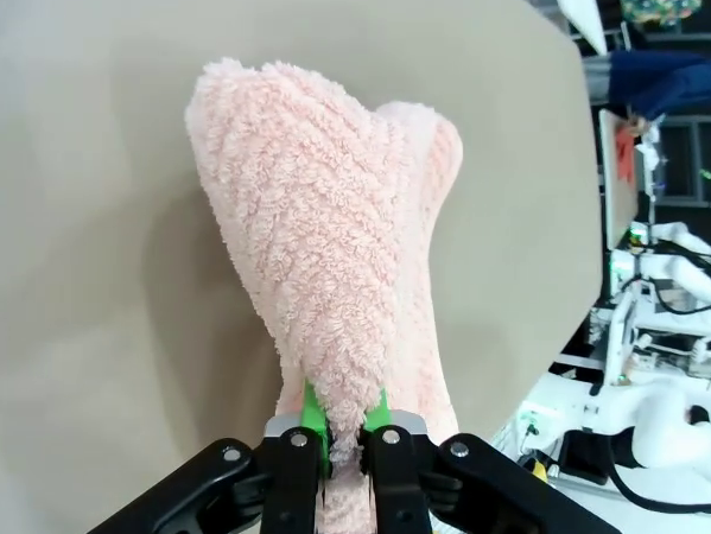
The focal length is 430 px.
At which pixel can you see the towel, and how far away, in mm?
[337, 253], 140 mm

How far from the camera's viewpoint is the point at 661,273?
159.9 centimetres

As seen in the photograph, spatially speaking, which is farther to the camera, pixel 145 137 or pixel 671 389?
pixel 671 389

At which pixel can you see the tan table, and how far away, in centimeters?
(77, 218), 16.5 centimeters

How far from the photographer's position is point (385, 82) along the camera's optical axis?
0.314 meters

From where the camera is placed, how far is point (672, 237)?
2.136 metres

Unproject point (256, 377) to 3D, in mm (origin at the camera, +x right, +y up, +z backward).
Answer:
(-57, -65, -242)

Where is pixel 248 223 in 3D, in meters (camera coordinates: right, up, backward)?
(-0.035, 0.014, -0.138)

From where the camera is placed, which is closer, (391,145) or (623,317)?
(391,145)

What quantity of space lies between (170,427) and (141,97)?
0.169 meters

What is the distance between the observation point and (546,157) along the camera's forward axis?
0.600 metres

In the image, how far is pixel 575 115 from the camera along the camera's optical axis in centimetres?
74.7

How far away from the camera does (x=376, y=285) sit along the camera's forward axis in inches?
5.72

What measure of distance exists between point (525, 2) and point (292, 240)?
66.9 cm

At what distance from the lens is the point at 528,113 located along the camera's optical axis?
1.781 ft

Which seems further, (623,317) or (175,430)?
(623,317)

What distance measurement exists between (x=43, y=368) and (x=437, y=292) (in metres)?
0.308

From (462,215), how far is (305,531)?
36.0 cm

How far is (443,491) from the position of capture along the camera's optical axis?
0.334ft
